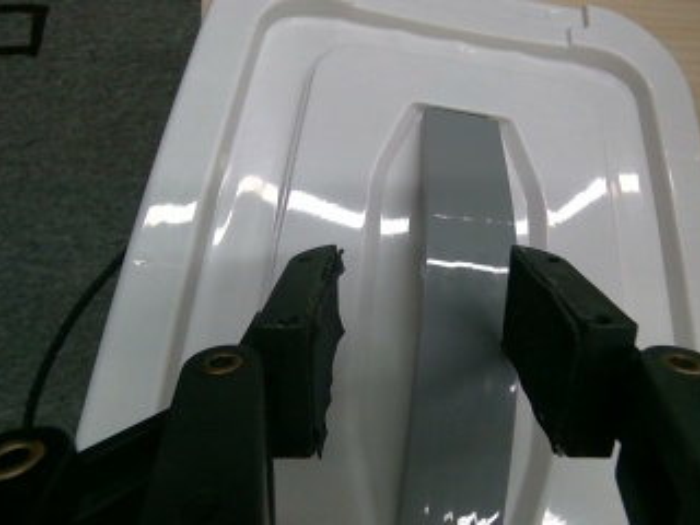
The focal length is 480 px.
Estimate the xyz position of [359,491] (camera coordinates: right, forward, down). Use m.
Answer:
(0.003, 0.121, 0.058)

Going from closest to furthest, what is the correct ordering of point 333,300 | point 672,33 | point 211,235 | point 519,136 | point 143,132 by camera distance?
point 333,300 → point 211,235 → point 519,136 → point 672,33 → point 143,132

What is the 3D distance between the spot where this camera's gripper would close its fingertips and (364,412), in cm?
3.8

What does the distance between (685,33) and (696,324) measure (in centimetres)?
12.7

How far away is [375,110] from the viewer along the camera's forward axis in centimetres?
16.0

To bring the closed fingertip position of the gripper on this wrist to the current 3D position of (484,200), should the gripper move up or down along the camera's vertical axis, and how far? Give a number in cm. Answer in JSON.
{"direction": "up", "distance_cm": 2.4}

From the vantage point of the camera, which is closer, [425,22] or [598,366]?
[598,366]

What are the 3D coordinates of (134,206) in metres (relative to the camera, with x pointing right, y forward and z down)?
(-0.358, 0.820, -0.093)

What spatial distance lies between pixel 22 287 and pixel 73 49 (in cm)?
45.9

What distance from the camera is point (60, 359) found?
742mm

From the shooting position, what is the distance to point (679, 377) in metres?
0.06

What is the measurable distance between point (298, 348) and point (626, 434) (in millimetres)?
51

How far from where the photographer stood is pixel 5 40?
91.2 cm

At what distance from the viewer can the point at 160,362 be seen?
12.5cm

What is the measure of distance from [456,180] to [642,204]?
0.256 feet

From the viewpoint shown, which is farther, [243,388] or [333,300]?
[333,300]

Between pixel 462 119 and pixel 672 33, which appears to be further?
pixel 672 33

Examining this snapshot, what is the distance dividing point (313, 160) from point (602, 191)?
0.323 feet

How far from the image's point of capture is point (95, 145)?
2.799 feet

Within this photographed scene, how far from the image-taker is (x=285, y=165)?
150 millimetres

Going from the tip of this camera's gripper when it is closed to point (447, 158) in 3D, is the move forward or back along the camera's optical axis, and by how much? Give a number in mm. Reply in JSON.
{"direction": "forward", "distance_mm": 25}

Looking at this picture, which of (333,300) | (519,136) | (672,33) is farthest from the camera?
(672,33)

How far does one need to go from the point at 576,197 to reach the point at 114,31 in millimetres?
1031

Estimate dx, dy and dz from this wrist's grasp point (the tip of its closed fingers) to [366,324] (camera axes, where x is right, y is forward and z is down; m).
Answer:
(-0.013, 0.021, 0.010)

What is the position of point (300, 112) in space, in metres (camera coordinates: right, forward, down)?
(-0.016, 0.157, -0.049)

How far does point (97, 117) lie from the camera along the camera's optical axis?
2.859 ft

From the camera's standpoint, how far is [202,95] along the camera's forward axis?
0.15 metres
